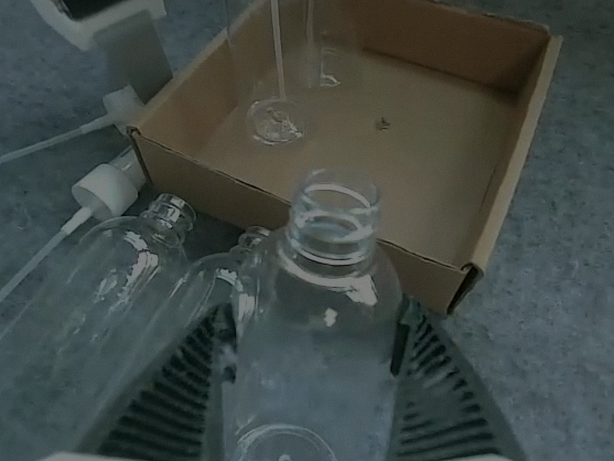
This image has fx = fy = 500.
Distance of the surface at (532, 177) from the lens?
about 0.247 m
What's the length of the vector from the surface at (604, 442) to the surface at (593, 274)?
about 0.072 m
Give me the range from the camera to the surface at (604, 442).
about 0.177 m
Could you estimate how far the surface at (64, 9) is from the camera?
about 0.182 m
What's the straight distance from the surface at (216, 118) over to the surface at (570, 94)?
about 0.203 m
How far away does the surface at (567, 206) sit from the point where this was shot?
about 0.237 m
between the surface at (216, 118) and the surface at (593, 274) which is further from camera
the surface at (216, 118)
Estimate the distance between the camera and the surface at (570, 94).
about 0.283 m
